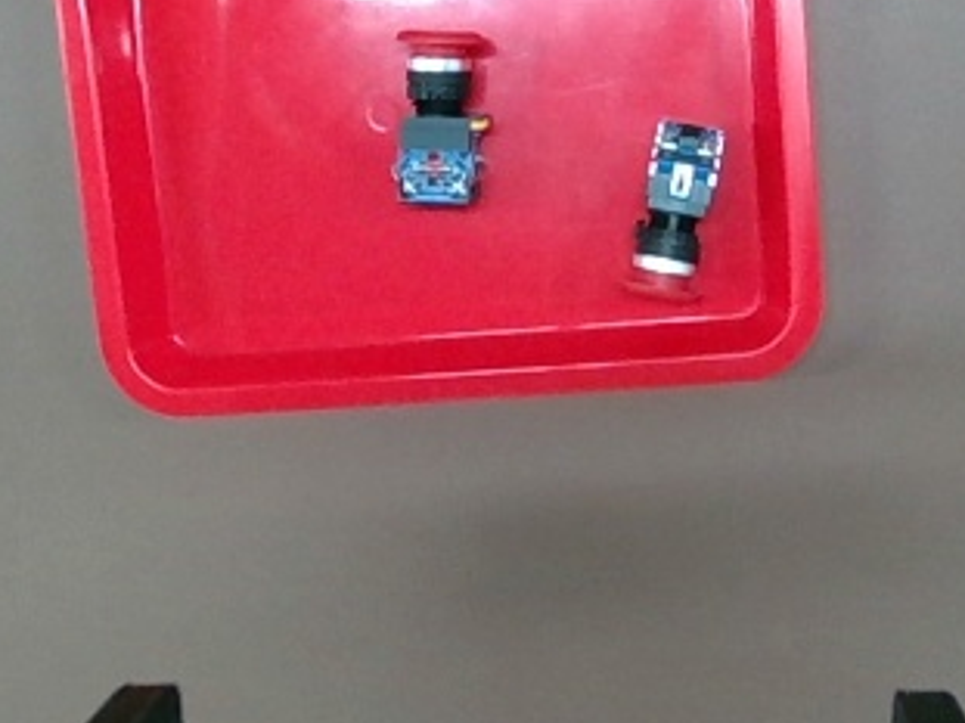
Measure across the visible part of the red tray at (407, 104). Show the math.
True span ~ 32.9 cm
Edge pixels: (77, 131), (804, 73)
Span in pixels = sqrt((804 - 77)**2 + (131 - 73)**2) = 729 px
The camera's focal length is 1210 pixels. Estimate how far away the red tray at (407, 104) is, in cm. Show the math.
Depth = focal length * true span / span in pixels = 1210 * 32.9 / 729 = 54.6 cm
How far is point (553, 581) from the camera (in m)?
0.587
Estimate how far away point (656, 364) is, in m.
0.549
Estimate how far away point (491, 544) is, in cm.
58.6
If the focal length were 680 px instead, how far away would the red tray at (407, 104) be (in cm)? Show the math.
Depth = focal length * true span / span in pixels = 680 * 32.9 / 729 = 30.7 cm
